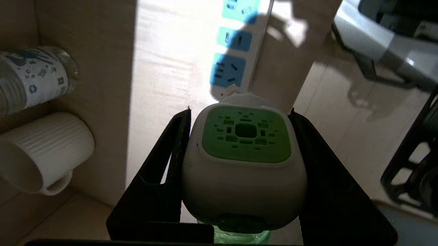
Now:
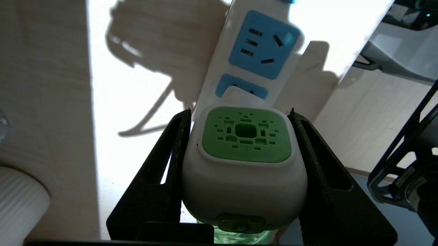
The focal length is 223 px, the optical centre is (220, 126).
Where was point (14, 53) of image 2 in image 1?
[90, 23]
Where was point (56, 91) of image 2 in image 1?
[111, 51]
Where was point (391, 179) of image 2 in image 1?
[406, 175]
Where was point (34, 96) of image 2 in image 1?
[97, 55]
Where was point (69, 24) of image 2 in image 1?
[125, 1]
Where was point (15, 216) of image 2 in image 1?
[70, 147]
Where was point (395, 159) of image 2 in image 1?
[407, 151]
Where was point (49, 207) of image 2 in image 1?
[92, 156]
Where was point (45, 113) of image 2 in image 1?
[101, 69]
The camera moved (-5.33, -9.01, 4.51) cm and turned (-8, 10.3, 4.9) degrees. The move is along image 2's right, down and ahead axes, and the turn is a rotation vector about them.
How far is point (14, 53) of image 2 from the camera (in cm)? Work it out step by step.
Same point in image 1: (90, 23)
Lens distortion: small
Without the rotation = (90, 23) rotated by (8, -10.3, -4.9) degrees = (2, -20)
Parallax in y = -20 - 53 = -73 px
Pixels from centre = -20 - 126 = -146 px
Depth = (focal length * move down - pixels from centre * move ahead) / parallax = (223 * (-9.01) - (-146) * 4.51) / (-73) = (-2009.23 - (-658.46)) / (-73) = -1350.77 / (-73) = 18.5 cm
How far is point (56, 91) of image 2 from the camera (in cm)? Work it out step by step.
Same point in image 1: (111, 51)
Lens distortion: small
Without the rotation = (111, 51) rotated by (8, -10.3, -4.9) degrees = (38, 16)
Parallax in y = 16 - 91 = -75 px
Pixels from centre = 16 - 126 = -110 px
Depth = (focal length * move down - pixels from centre * move ahead) / parallax = (223 * (-9.01) - (-110) * 4.51) / (-75) = (-2009.23 - (-496.1)) / (-75) = -1513.13 / (-75) = 20.2 cm
